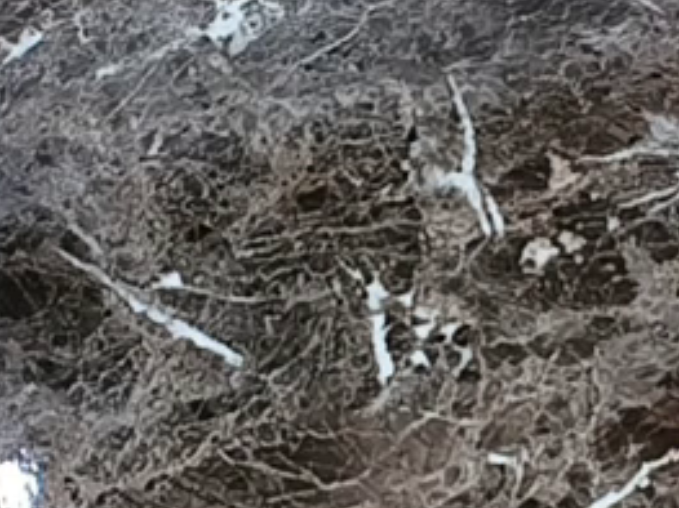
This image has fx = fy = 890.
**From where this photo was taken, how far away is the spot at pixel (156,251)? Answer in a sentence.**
I'd estimate 341 millimetres.

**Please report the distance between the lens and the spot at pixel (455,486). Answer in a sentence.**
That's 323 millimetres.

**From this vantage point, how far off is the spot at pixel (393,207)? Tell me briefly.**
349 millimetres or so.

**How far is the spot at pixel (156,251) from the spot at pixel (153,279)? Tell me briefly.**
approx 11 millimetres

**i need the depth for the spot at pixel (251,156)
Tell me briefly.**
Approximately 352 millimetres.

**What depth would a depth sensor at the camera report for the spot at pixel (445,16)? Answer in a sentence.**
That's 370 millimetres.

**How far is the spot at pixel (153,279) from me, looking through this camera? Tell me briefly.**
339 millimetres from the camera.

